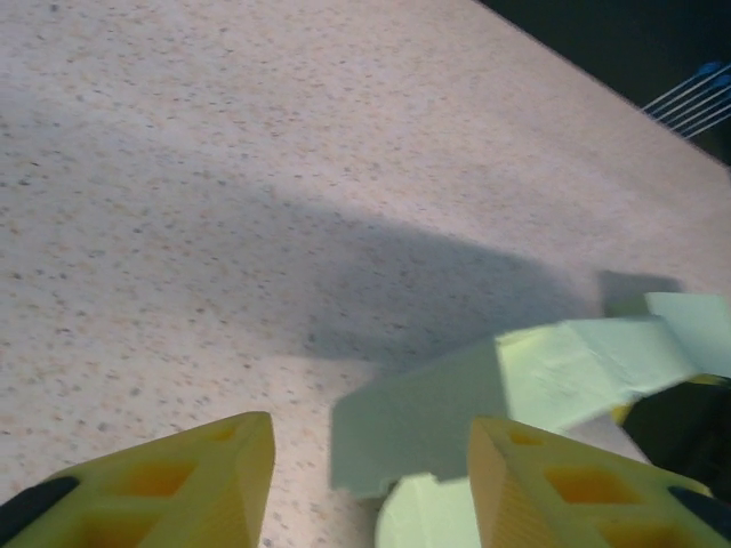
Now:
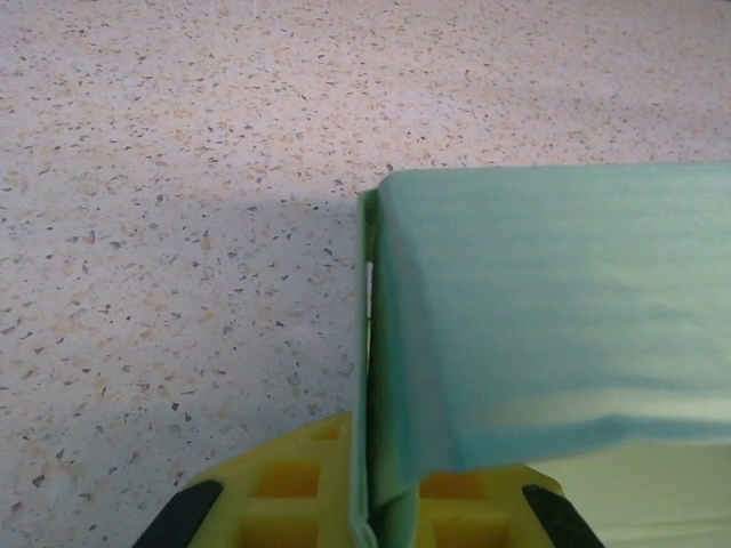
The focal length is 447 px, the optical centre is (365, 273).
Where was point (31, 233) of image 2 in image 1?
[170, 163]
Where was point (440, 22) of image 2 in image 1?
[421, 50]
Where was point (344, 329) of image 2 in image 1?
[343, 262]
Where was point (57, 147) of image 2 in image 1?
[175, 99]
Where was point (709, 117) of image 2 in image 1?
[555, 173]
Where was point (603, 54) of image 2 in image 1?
[513, 107]
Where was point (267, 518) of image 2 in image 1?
on the gripper
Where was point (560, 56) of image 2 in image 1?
[488, 102]
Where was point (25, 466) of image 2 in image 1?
[192, 302]
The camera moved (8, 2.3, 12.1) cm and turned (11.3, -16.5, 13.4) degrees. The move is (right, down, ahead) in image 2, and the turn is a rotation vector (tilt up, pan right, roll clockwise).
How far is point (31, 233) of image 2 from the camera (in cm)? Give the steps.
In image 1: (170, 163)
Lens distortion: small
Without the rotation = (170, 163) rotated by (-11.3, 16.5, -13.4) degrees = (303, 287)
Parallax in x = 303 - 31 = 272 px
Pixels from centre = 303 - 365 = -62 px
Depth = (focal length * move right - pixels from centre * move ahead) / parallax = (447 * 8 - (-62) * 12.1) / 272 = (3576 - (-750.2)) / 272 = 4326.2 / 272 = 15.9 cm
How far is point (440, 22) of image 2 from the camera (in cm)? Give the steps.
In image 1: (421, 50)
Lens distortion: small
Without the rotation = (421, 50) rotated by (-11.3, 16.5, -13.4) degrees = (505, 120)
Parallax in y = 120 - 22 = 98 px
Pixels from centre = 120 - 273 = -153 px
Depth = (focal length * move down - pixels from centre * move ahead) / parallax = (447 * 2.3 - (-153) * 12.1) / 98 = (1028.1 - (-1851.3)) / 98 = 2879.4 / 98 = 29.4 cm
